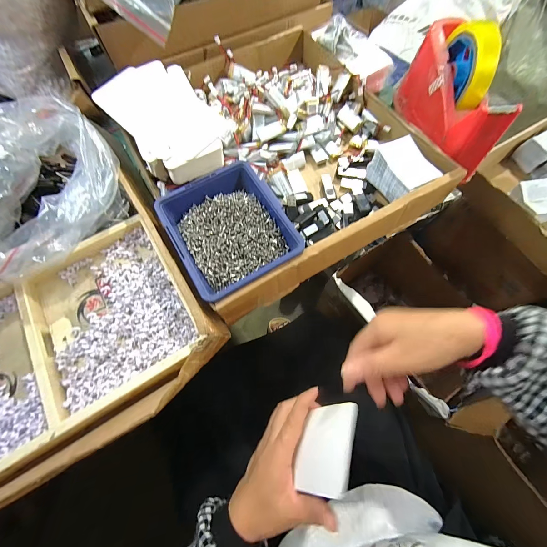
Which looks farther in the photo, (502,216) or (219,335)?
(502,216)

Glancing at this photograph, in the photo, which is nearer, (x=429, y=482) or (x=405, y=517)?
(x=405, y=517)

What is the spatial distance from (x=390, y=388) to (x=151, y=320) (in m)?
0.267

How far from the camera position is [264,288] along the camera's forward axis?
27.3cm

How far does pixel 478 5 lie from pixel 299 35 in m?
0.851

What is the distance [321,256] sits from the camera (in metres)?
0.284

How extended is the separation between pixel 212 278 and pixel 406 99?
403mm

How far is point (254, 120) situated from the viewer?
0.376 m

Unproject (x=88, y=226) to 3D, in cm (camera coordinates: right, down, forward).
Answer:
(-21.7, -5.5, 30.0)

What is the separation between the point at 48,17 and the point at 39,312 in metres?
0.449

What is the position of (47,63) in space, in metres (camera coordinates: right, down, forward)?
(-0.383, -0.355, 0.430)

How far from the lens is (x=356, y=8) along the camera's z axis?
47.63 inches

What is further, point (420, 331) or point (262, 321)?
point (262, 321)

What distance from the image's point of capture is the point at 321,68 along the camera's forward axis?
0.380 meters

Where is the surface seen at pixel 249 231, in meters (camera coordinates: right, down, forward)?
(-0.029, -0.050, 0.302)

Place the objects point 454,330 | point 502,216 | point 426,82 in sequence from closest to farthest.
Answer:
point 454,330 → point 426,82 → point 502,216

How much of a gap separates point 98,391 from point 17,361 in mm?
107

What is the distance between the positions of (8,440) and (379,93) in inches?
26.83

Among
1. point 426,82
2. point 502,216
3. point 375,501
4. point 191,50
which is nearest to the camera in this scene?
point 375,501

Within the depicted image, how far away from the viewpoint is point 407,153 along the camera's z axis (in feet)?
1.162

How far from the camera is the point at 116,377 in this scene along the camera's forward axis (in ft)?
0.881

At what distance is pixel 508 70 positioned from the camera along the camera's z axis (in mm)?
840

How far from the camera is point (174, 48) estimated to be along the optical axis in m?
0.389
